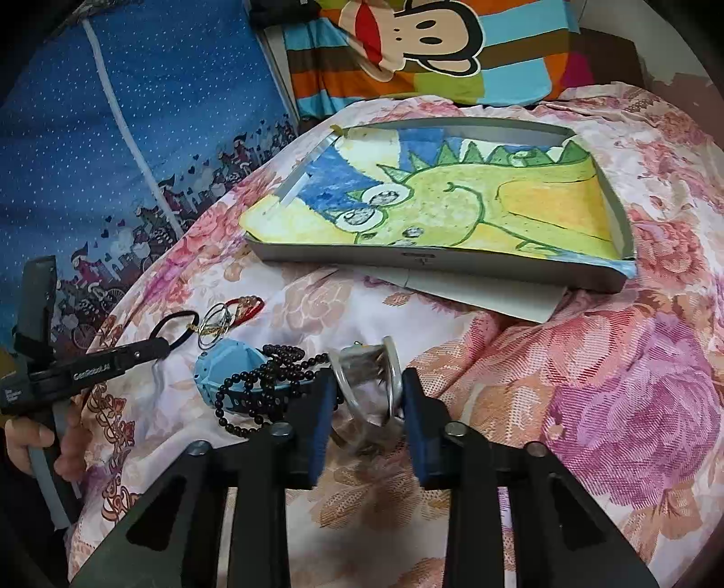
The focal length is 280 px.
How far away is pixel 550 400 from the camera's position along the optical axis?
10.4 centimetres

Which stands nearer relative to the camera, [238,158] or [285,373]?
[285,373]

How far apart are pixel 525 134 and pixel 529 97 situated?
0.80 metres

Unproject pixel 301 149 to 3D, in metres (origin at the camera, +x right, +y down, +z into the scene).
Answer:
(-0.114, -0.282, 0.440)

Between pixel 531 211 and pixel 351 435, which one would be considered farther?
pixel 531 211

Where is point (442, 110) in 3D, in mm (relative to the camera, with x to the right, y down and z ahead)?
(168, -418, 472)

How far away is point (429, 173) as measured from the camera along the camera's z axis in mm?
285

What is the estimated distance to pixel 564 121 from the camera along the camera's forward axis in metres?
0.45

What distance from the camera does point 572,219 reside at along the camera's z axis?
0.19m

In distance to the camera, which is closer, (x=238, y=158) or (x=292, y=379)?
(x=292, y=379)

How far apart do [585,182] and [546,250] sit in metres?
0.12

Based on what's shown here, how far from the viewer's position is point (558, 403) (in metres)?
0.10

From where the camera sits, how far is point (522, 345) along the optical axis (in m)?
0.14

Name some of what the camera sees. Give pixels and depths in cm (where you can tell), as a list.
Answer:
- shallow grey box (434, 262): 19.0 cm
- black bead strand (266, 384)
- blue smartwatch (230, 368)
- silver bangle (370, 375)

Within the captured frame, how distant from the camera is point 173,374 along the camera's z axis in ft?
0.67

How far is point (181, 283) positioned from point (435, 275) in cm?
29.0

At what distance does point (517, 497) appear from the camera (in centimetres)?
5.6

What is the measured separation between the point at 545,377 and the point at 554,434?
30mm
